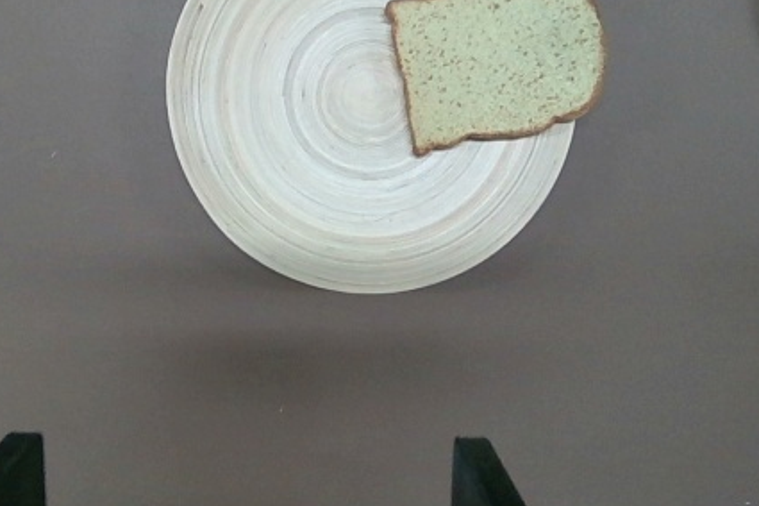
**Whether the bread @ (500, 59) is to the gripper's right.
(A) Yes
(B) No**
(A)

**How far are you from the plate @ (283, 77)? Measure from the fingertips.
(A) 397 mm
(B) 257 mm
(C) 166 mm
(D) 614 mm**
(A)

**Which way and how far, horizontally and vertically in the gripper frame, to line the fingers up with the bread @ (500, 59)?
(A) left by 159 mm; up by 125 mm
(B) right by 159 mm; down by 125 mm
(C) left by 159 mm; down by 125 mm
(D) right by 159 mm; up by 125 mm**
(D)

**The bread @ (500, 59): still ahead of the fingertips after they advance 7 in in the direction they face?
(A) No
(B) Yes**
(B)

